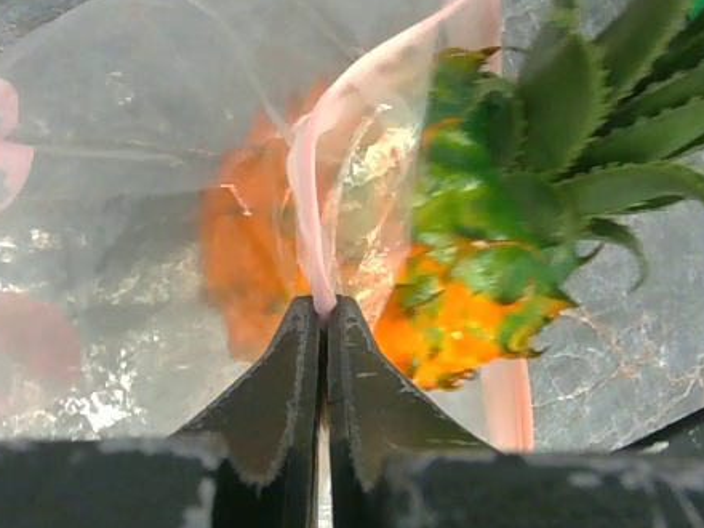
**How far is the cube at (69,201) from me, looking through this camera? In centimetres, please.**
This image doesn't seem to have a cube in it.

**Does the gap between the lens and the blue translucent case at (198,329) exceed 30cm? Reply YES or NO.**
The camera can't see the blue translucent case from here.

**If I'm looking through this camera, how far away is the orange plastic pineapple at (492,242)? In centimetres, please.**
16cm

